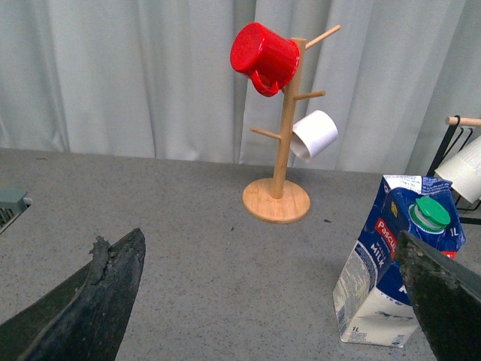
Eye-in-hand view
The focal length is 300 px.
Comparing the green cap at (428, 213) and the red mug, the physically smaller object is the green cap.
The cup lies, in relation to the green cap at (428, 213), on the left side of it in the image.
Along the image's vertical axis, the red mug is displaced from the green cap at (428, 213) in this direction: up.
the depth move for the red mug to reach the wooden mug tree, relative to the camera, is farther
Moving the green cap at (428, 213) over to the wooden mug tree requires a horizontal shift in the frame to the left.
The side of the image the green cap at (428, 213) must move toward to reach the red mug is the left.
Looking at the image, the cup is positioned relative to the green cap at (428, 213) in this vertical direction: up.
Toward the wooden mug tree, the red mug must move in the image in this vertical direction: down.
